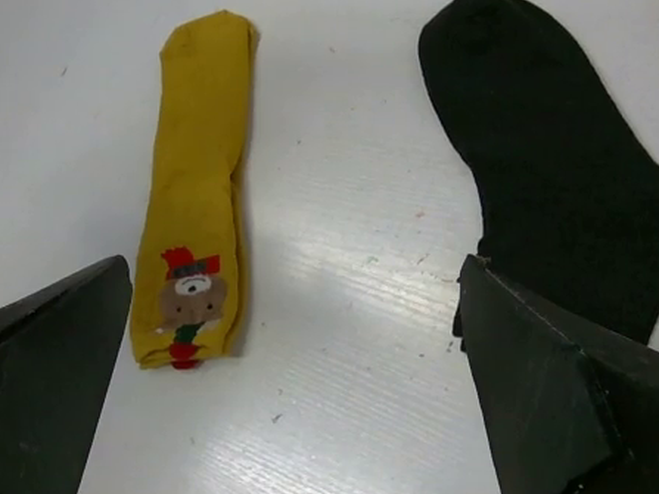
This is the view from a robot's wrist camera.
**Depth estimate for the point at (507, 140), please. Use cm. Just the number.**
33.4

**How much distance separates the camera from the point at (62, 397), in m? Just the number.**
0.113

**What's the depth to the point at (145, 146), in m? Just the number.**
0.455

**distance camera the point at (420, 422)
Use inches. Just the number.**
12.3

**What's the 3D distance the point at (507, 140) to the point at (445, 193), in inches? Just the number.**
1.8

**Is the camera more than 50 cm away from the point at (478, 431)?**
no

